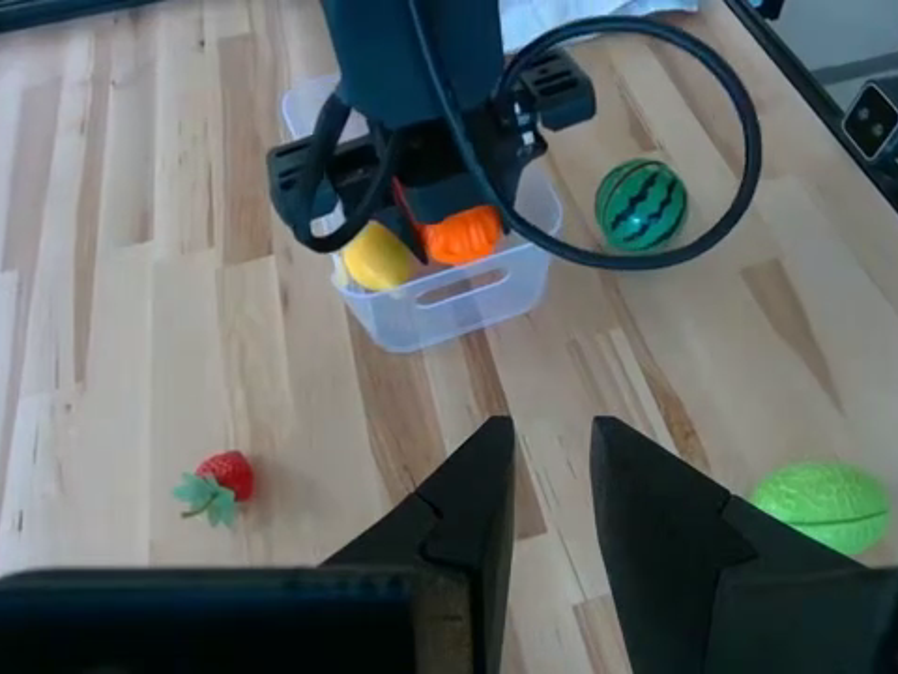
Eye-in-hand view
The arm's lateral step to align the jaws with the strawberry at x=217, y=480 is 0.172 m to the left.
In the wrist view, the vertical jog that puts the tool tip in line with the strawberry at x=217, y=480 is 0.130 m down.
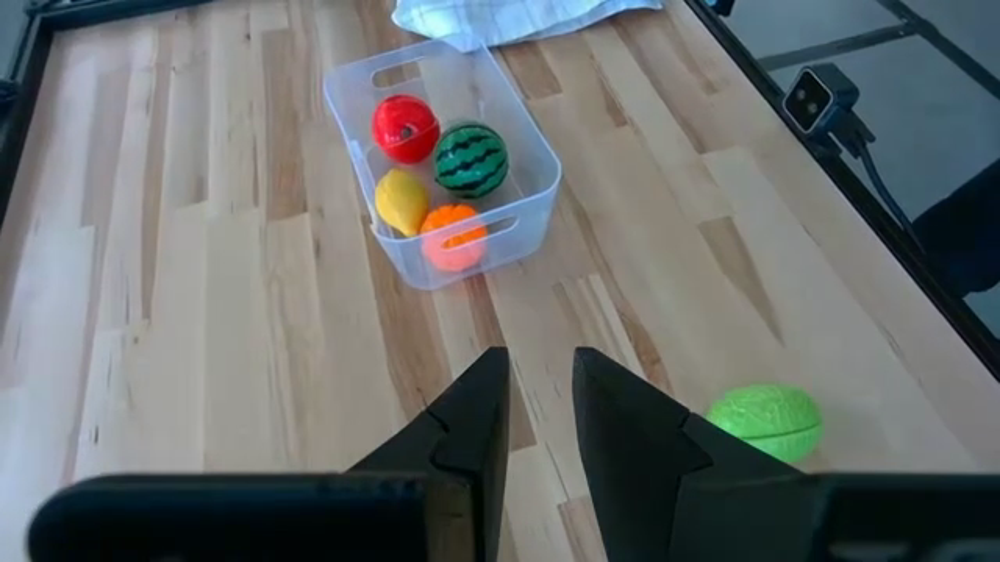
The arm's lateral step to align the jaws with the red pepper at x=405, y=125 is 0.096 m to the left.
In the wrist view, the vertical jog that puts the tool tip in line with the red pepper at x=405, y=125 is 0.037 m up.
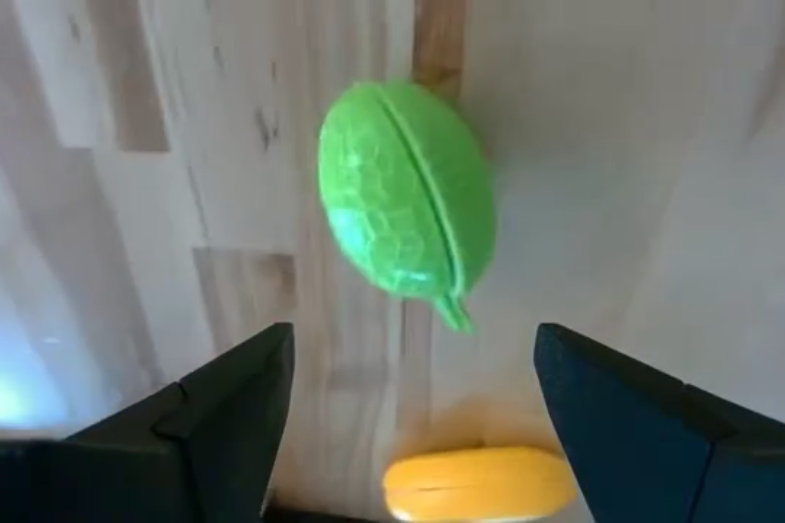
The arm's lateral step to align the jaws with the round ridged green toy fruit at x=406, y=207 is 0.004 m to the left.
In the wrist view, the vertical jog that puts the tool tip in line with the round ridged green toy fruit at x=406, y=207 is 0.028 m up.
